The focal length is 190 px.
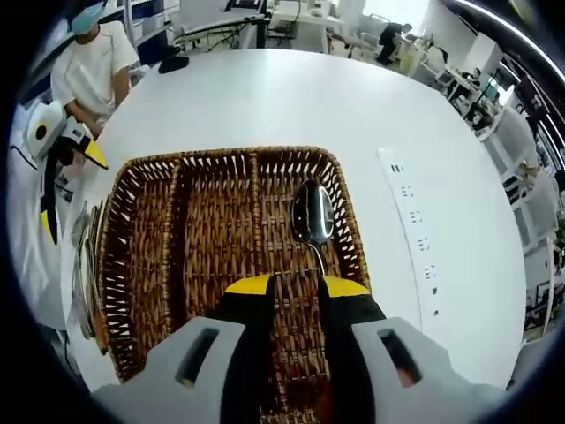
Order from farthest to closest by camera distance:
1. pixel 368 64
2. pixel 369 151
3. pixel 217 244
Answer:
pixel 368 64 → pixel 369 151 → pixel 217 244

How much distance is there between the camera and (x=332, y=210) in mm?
176

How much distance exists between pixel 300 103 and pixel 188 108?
8.05 inches

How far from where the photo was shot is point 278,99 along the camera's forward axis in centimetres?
30.4

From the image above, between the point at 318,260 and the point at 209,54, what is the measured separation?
63.2 centimetres

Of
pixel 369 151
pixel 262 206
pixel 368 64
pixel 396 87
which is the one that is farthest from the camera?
pixel 368 64

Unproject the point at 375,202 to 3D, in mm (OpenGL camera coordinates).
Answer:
(107, -5, -225)

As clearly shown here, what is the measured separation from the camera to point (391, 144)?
0.29 meters

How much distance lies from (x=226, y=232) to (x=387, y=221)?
0.615 feet

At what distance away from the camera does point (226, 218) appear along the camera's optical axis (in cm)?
18.1

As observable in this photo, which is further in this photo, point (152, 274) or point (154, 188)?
point (154, 188)

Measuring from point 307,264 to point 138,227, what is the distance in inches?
7.66

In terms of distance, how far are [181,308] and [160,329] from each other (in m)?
0.05

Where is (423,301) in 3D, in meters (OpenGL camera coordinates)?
(0.164, -0.129, -0.166)

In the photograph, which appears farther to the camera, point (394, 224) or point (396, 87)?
point (396, 87)

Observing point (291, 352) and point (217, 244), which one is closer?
point (291, 352)

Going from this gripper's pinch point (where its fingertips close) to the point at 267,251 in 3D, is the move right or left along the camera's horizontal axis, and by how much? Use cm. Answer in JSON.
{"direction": "left", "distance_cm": 3.5}

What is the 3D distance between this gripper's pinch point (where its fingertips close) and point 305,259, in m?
0.05

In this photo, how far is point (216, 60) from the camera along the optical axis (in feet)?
1.27

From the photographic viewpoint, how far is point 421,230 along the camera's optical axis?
0.21 meters

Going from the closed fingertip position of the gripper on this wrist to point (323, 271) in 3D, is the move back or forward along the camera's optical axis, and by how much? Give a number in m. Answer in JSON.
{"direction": "forward", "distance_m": 0.040}

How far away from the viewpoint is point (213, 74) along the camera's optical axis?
0.34 metres

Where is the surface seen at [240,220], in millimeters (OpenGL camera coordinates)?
(-52, -22, -183)

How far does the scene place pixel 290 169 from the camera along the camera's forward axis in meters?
0.20

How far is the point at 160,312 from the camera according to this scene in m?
0.13

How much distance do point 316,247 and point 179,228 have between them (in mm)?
133

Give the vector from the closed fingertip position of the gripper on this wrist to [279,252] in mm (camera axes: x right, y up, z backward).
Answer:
(-23, 4, -46)
